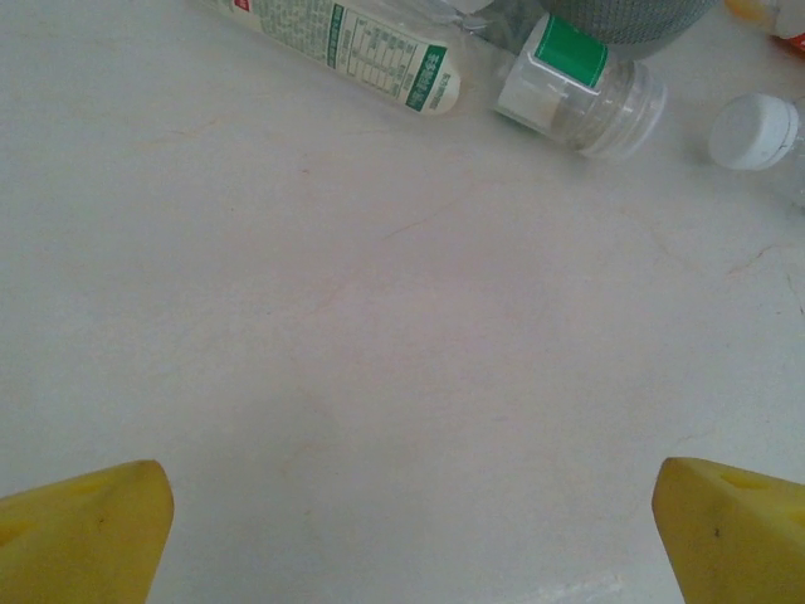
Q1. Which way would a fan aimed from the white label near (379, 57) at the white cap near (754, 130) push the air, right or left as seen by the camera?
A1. Right

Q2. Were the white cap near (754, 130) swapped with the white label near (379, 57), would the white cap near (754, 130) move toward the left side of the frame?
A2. Yes

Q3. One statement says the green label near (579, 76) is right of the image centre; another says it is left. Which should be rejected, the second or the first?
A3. The second

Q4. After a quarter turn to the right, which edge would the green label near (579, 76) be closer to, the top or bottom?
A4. Bottom

